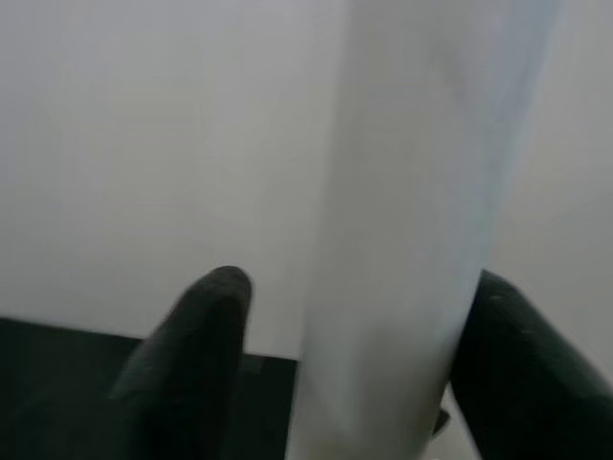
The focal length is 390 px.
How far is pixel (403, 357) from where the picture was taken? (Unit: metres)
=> 0.074 meters.
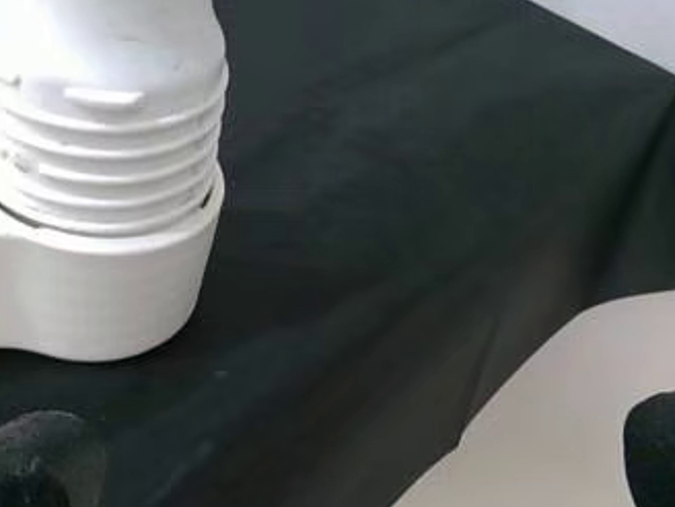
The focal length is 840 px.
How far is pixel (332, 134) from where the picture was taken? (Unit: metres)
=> 0.366 meters.
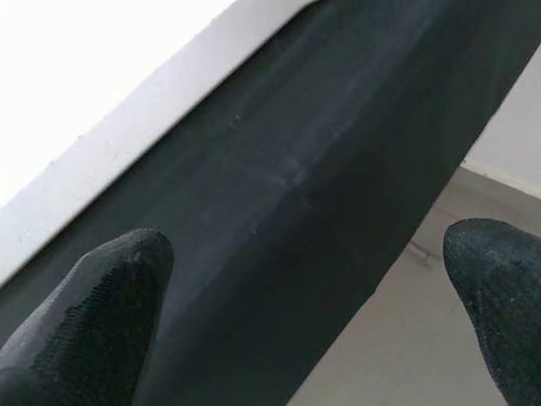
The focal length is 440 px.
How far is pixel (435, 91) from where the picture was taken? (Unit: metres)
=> 0.249 meters.
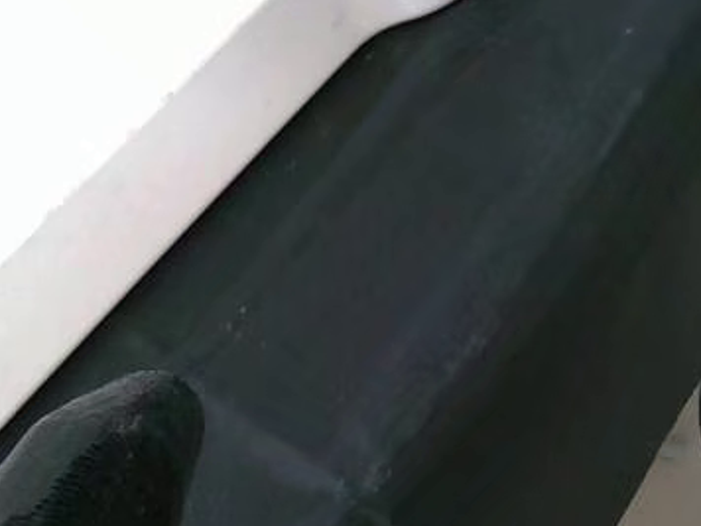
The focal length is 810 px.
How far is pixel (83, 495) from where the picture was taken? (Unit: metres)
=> 0.073 meters.
